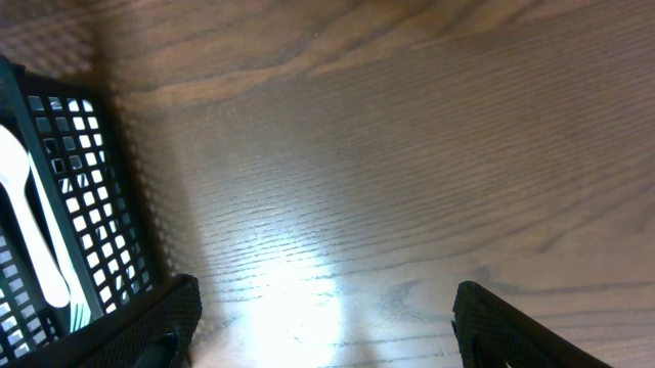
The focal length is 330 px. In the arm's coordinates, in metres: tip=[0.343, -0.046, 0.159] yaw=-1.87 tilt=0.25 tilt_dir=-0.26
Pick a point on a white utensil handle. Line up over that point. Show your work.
White utensil handle: pixel (51, 280)
Where the gripper would land: (327, 188)
Gap right in the image ≈ -0.229 m
Gap up in the image ≈ -0.079 m
Image right, in the arm's axes = (cos(yaw), sin(yaw)) = (cos(-1.87), sin(-1.87)) = (-0.295, -0.956)
Image up, in the arm's axes = (-sin(yaw), cos(yaw)) = (0.956, -0.295)
Move = gap right × image right + gap up × image up = -0.229 × (-0.295, -0.956) + (-0.079) × (0.956, -0.295) = (-0.008, 0.242) m
New position = tip + move = (0.343, -0.046) + (-0.008, 0.242) = (0.335, 0.196) m
Distance to move = √((-0.008)² + 0.242²) = 0.242 m
Lined up already (within 0.02 m)? 0.242 ≥ 0.02, so no
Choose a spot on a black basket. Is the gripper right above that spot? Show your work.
Black basket: pixel (53, 112)
Where the gripper would land: (327, 188)
Gap right in the image ≈ -0.163 m
Gap up in the image ≈ 0.056 m
Image right, in the arm's axes = (cos(yaw), sin(yaw)) = (cos(-1.87), sin(-1.87)) = (-0.295, -0.956)
Image up, in the arm's axes = (-sin(yaw), cos(yaw)) = (0.956, -0.295)
Move = gap right × image right + gap up × image up = -0.163 × (-0.295, -0.956) + 0.056 × (0.956, -0.295) = (0.102, 0.139) m
New position = tip + move = (0.343, -0.046) + (0.102, 0.139) = (0.445, 0.093) m
Distance to move = √(0.102² + 0.139²) = 0.172 m
Lined up (within 0.02 m)? 0.172 ≥ 0.02, so no
